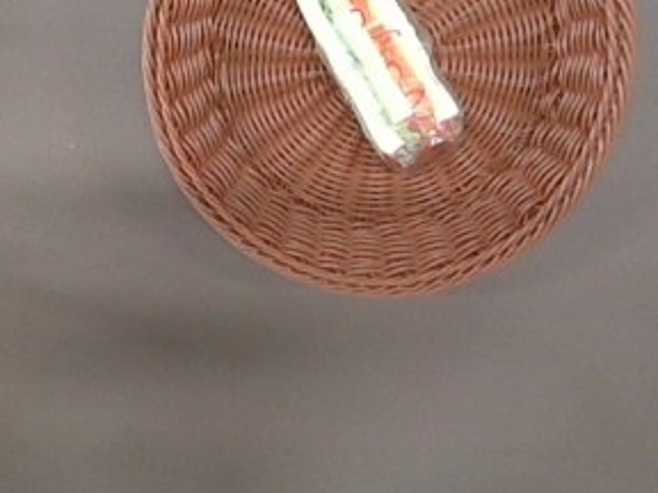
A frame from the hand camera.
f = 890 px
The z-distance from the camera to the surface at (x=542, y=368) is 650 millimeters.
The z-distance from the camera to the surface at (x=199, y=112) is 576 millimeters.
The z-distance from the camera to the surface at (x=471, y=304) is 638 millimeters.
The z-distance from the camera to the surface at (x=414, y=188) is 602 millimeters.
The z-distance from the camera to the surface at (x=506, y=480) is 677 millimeters.
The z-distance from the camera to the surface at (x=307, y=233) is 596 millimeters.
